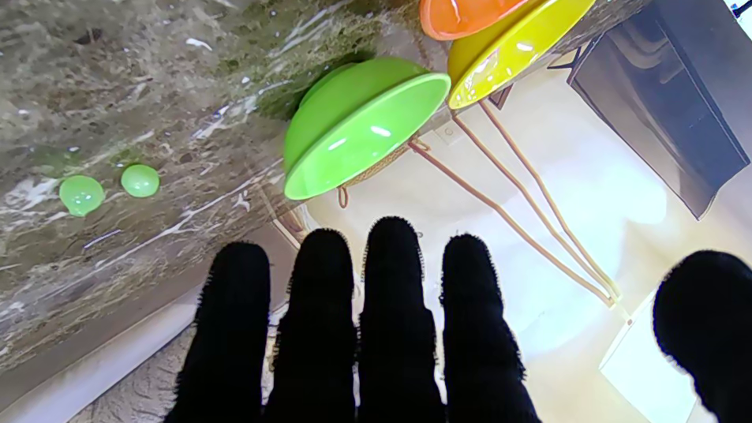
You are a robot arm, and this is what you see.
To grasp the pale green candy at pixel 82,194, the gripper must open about 0.020 meters.
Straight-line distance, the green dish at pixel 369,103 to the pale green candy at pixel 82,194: 0.166 meters.
